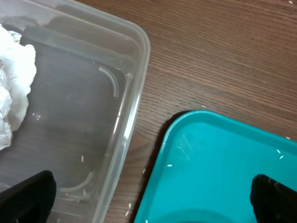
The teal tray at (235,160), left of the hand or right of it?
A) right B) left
A)
